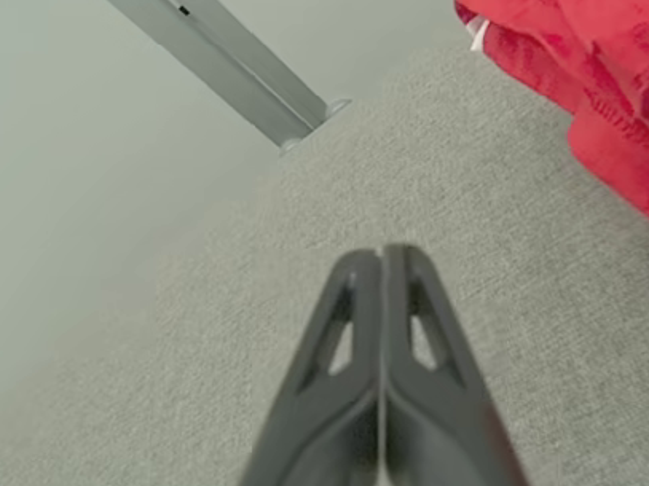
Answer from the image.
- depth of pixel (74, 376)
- It's about 49.4 cm away.
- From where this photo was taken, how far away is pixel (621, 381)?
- Roughly 20.6 cm.
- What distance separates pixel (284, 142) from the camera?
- 85.2 cm or so.
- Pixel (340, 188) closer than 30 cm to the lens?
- No
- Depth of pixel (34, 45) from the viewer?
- 78.7 cm.
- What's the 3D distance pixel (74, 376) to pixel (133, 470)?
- 14.9 cm or so.
